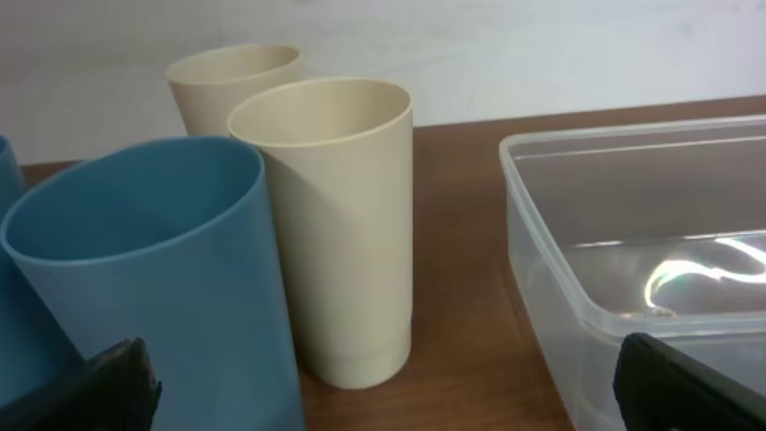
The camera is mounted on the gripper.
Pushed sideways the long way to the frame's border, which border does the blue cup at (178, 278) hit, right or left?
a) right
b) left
a)
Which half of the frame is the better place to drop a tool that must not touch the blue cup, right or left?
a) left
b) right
b)
